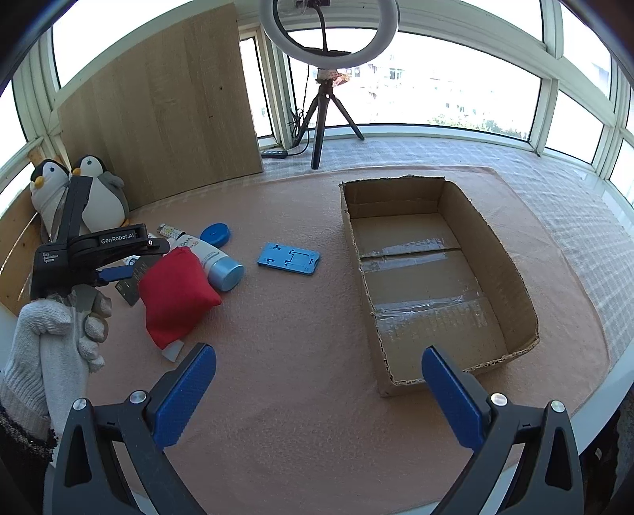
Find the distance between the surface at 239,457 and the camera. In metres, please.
0.176 m from the camera.

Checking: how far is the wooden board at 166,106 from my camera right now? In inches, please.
Roughly 13.5 in.

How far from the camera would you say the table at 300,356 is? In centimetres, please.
Its depth is about 23.8 cm.

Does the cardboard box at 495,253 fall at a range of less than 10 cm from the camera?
no

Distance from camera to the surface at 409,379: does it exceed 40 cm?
no

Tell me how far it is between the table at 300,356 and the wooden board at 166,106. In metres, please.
The distance is about 0.535 m.

